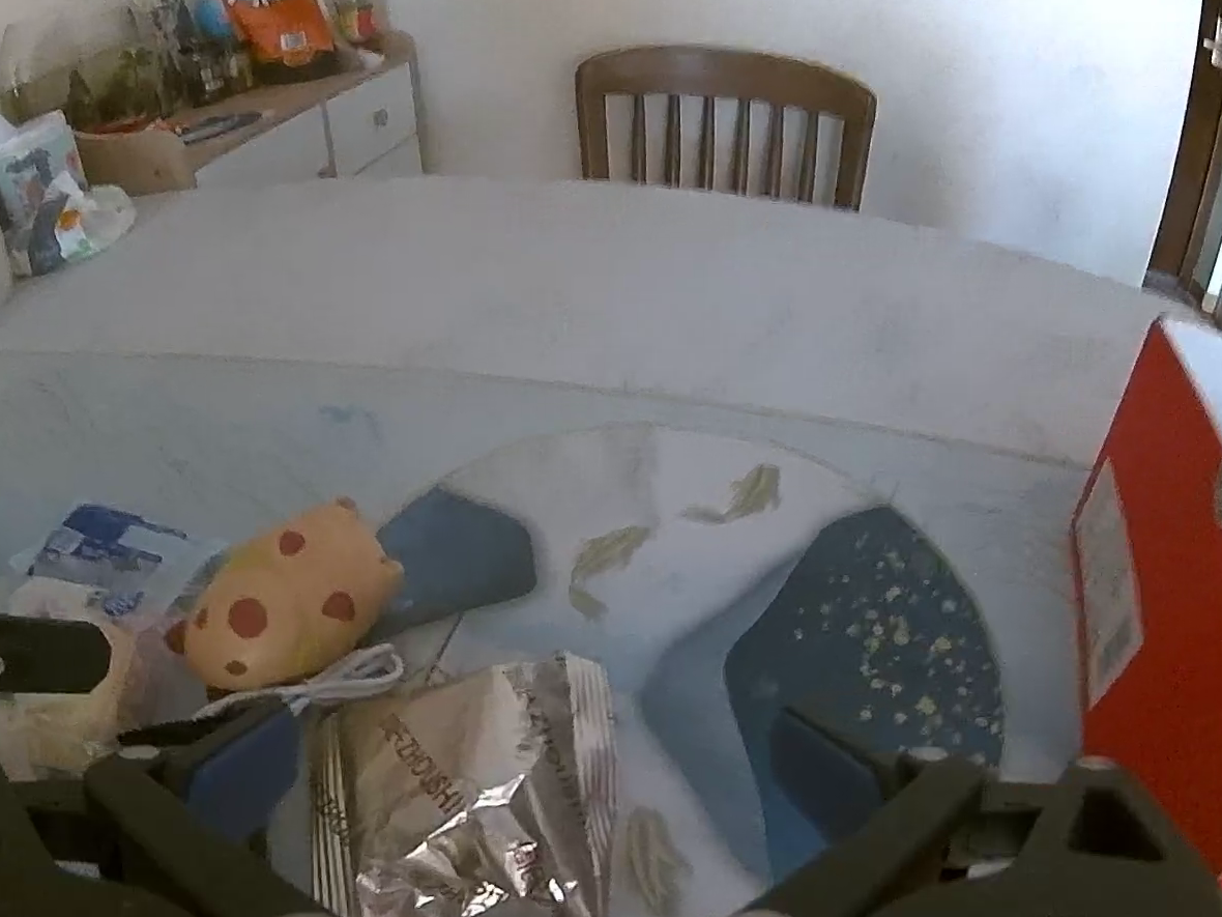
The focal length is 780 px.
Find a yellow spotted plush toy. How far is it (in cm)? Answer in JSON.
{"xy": [291, 605], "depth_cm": 22.8}
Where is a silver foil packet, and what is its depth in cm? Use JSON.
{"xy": [470, 775], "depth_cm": 18.3}
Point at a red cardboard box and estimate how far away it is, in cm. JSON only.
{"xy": [1196, 549], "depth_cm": 16.5}
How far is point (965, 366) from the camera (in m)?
0.382
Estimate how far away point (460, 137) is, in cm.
120.9
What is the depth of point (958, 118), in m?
0.946
